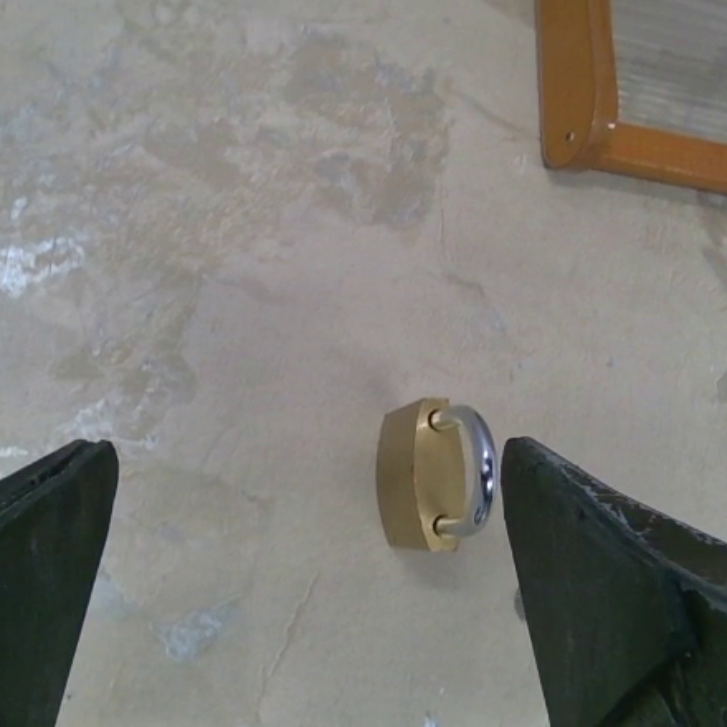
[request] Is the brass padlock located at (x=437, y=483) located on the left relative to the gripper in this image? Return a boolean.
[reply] False
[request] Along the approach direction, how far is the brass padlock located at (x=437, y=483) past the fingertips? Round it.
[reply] About 3 cm
